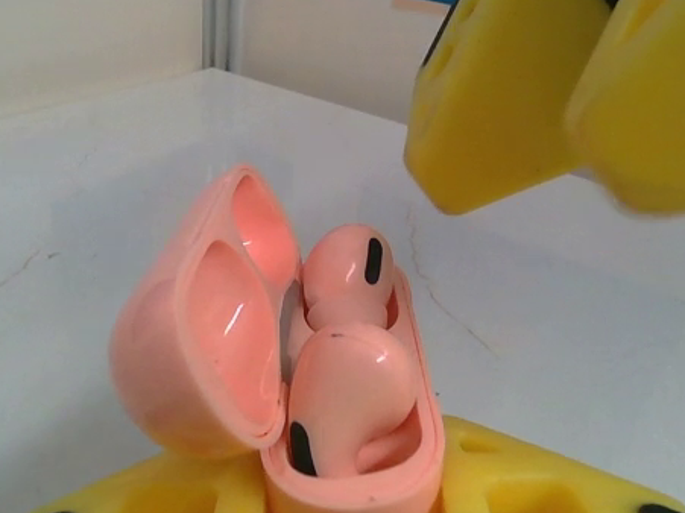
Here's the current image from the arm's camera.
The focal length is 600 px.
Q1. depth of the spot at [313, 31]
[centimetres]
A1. Approx. 73.6 centimetres

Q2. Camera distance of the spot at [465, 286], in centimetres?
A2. Approx. 39.6 centimetres

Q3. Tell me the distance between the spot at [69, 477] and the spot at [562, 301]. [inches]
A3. Approx. 11.9 inches

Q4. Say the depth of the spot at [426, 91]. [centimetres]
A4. Approx. 12.4 centimetres

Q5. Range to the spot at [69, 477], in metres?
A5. Approx. 0.244 metres

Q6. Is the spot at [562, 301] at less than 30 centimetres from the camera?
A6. No

